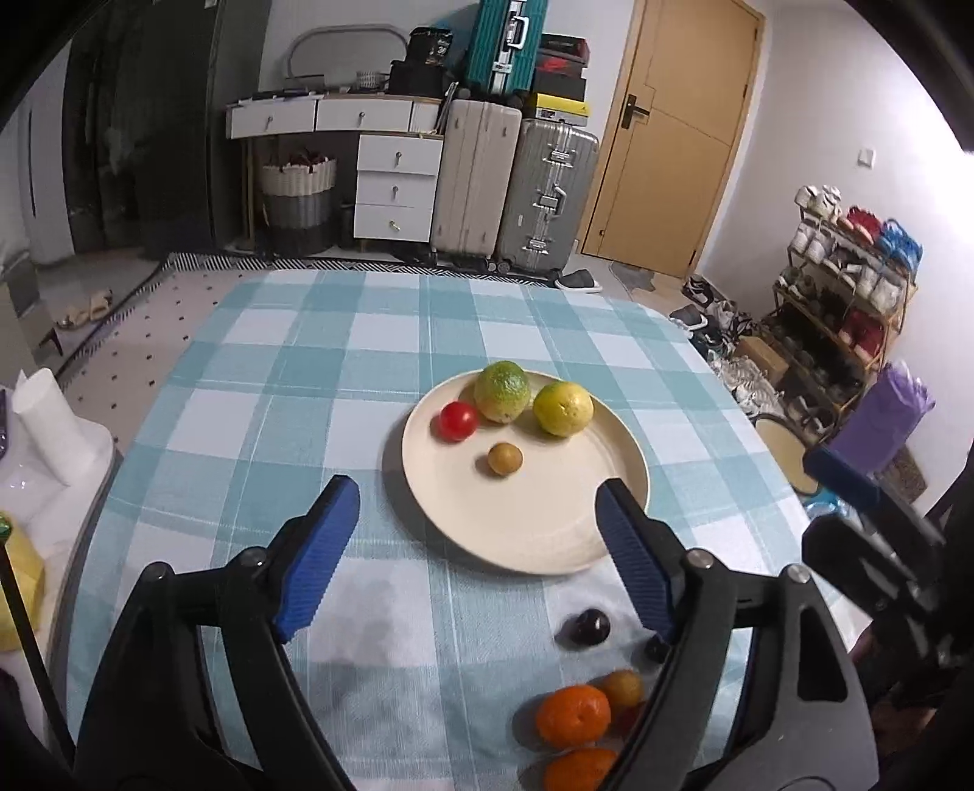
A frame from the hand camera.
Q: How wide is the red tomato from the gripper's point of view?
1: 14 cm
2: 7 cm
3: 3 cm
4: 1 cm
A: 3
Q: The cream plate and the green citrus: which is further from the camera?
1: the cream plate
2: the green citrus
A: 2
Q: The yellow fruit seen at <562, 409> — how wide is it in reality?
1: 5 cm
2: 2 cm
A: 1
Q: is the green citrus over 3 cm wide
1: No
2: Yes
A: 2
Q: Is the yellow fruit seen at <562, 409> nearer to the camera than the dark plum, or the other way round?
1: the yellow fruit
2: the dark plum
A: 2
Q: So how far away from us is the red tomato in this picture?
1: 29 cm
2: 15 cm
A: 1
